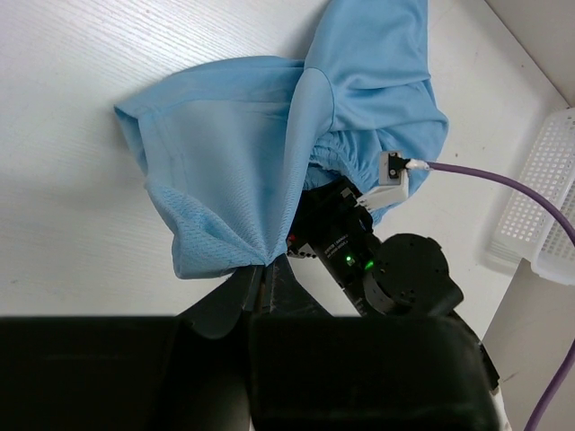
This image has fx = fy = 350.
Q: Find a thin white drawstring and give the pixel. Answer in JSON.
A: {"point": null}
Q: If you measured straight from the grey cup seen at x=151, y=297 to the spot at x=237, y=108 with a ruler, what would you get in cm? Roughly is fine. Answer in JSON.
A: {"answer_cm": null}
